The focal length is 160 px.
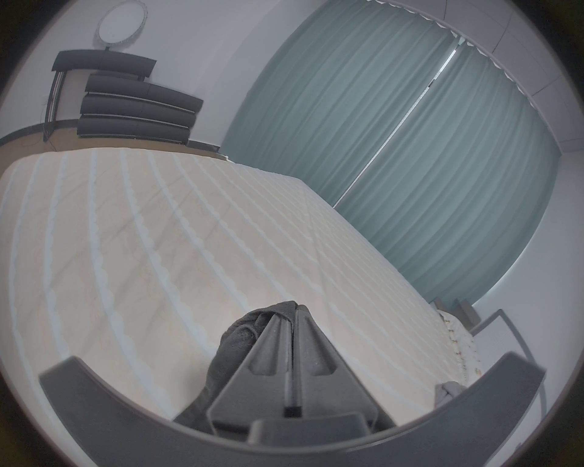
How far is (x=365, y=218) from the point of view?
1.244 m

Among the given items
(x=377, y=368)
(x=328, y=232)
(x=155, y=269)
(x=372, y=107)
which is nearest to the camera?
(x=155, y=269)

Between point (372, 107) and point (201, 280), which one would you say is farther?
point (372, 107)

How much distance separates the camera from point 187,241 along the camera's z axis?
0.739ft

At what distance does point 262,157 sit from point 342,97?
0.973 metres

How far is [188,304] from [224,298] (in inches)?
1.91

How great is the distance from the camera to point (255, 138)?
5.125 ft

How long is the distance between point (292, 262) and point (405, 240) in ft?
3.987

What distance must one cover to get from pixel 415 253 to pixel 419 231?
189 mm

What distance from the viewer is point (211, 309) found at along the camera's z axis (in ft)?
0.574

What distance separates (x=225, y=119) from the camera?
5.199ft

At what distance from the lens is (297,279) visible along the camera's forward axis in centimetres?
31.3

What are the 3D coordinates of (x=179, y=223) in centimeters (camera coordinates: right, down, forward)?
(-19.5, -1.8, 24.0)

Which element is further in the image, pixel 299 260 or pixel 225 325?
pixel 299 260

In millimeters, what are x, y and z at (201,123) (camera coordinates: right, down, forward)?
(-1026, -1257, 1436)

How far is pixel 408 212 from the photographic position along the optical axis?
3.505 ft

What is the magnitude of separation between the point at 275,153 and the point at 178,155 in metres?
1.250

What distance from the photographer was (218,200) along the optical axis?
35.8 centimetres

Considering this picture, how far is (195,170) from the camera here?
394mm

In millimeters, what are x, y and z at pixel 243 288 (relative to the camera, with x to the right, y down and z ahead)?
(-73, 84, 227)

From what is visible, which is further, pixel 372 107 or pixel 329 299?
pixel 372 107

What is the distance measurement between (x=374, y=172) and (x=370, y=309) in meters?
1.121

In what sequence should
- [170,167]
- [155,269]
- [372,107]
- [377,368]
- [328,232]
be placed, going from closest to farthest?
[155,269]
[377,368]
[170,167]
[328,232]
[372,107]
